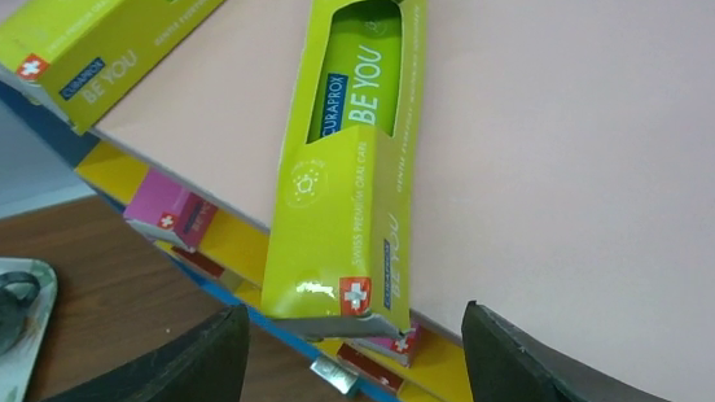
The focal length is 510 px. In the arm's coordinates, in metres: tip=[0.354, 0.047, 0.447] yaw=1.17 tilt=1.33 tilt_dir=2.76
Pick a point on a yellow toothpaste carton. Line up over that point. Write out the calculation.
Yellow toothpaste carton: at (336, 283)
Where the gripper would land: (354, 314)
Offset right in the picture ≈ -0.003 m
Offset up in the picture ≈ 0.005 m
Picture right, in the arm's axes = (cos(yaw), sin(yaw)) = (cos(1.17), sin(1.17)) = (0.390, 0.921)
Picture up, in the arm's axes = (-sin(yaw), cos(yaw)) = (-0.921, 0.390)
Move = offset right × picture right + offset up × picture up = -0.003 × (0.390, 0.921) + 0.005 × (-0.921, 0.390) = (-0.006, -0.001) m
Target = tip + move = (0.354, 0.047) + (-0.006, -0.001) = (0.348, 0.046) m
Length of the move = √((-0.006)² + (-0.001)²) = 0.006 m
Already lined up (within 0.02 m)? 0.006 < 0.02, so yes
